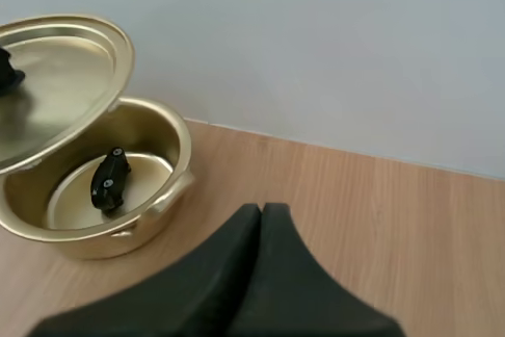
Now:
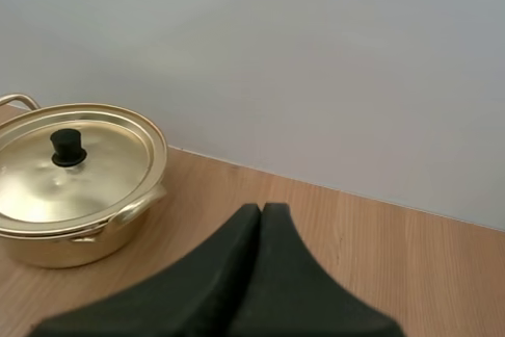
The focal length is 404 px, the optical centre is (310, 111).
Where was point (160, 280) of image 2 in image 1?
on the gripper
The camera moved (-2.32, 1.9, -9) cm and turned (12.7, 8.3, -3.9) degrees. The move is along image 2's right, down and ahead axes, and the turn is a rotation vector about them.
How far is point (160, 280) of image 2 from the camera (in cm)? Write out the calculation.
Match in image 1: it moves with the camera, so can't triangulate
Depth by eye ≈ 6.8 cm
